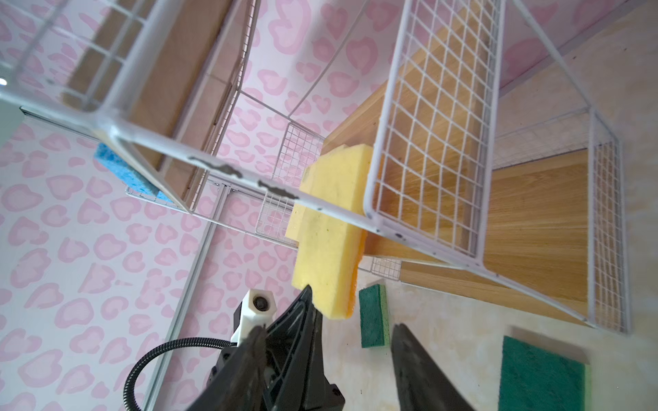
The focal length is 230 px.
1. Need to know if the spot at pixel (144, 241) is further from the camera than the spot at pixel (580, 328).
yes
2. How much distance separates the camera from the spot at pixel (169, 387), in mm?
648mm
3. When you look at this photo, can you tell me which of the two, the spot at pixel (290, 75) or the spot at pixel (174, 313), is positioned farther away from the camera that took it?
the spot at pixel (174, 313)
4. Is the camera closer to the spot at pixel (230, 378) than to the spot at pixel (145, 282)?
yes
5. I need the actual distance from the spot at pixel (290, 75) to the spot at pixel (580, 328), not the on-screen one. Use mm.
570mm
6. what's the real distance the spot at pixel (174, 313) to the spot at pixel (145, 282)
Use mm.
126mm
